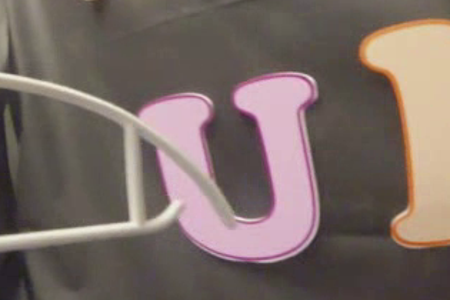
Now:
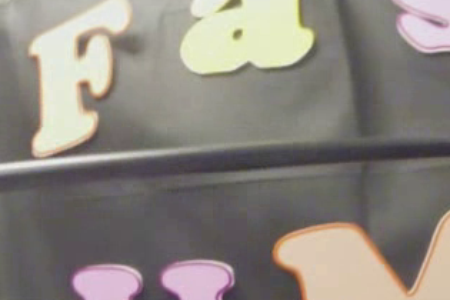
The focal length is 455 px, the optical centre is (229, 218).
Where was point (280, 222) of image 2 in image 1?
[364, 25]
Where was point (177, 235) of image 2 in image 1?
[248, 50]
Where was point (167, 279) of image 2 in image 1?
[241, 98]
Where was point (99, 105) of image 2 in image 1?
out of view
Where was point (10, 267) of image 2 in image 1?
[70, 121]
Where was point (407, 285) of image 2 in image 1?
out of view
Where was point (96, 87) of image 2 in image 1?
out of view
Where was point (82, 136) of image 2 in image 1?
out of view
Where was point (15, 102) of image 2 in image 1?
out of view
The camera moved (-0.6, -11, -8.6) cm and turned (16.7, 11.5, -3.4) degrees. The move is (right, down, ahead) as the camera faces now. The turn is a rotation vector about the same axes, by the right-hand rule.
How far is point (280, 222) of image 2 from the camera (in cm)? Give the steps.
Same point in image 1: (364, 25)
Lens distortion: too large to triangulate
Depth ≈ 66.2 cm
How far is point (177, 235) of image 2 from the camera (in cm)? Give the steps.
Same point in image 1: (248, 50)
Lens distortion: too large to triangulate
Depth ≈ 71.5 cm
